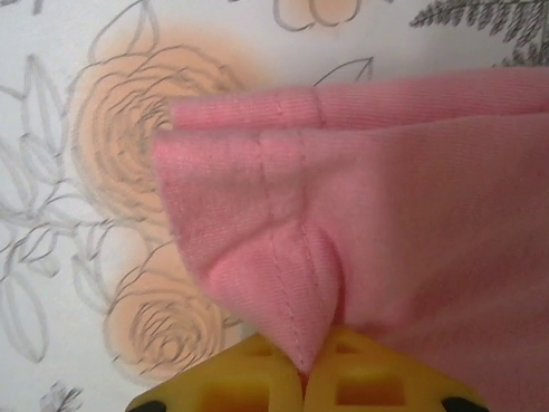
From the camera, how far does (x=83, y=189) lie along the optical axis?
0.298 ft

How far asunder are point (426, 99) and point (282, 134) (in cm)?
2.8

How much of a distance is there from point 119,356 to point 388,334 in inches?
2.32

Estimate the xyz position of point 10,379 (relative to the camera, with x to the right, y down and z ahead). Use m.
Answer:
(-0.058, 0.038, 0.099)

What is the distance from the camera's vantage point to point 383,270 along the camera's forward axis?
0.280 feet

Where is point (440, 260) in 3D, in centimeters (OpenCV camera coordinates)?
(3.4, 1.1, 8.8)

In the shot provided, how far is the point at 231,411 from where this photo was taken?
7.4 centimetres

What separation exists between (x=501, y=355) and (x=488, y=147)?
0.049 m

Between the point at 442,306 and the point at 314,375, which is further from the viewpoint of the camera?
the point at 442,306

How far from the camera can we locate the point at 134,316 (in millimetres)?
97

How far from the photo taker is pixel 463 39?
0.282ft

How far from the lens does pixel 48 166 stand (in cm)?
9.0

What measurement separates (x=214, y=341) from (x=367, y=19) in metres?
0.076

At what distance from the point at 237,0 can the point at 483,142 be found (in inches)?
2.14

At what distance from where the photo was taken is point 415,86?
0.259 feet

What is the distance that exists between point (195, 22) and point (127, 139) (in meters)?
0.027

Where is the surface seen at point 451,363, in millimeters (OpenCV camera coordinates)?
(39, 35, 96)

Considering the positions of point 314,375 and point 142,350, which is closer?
point 314,375

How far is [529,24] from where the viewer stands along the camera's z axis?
0.085m

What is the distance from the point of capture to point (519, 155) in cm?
8.0
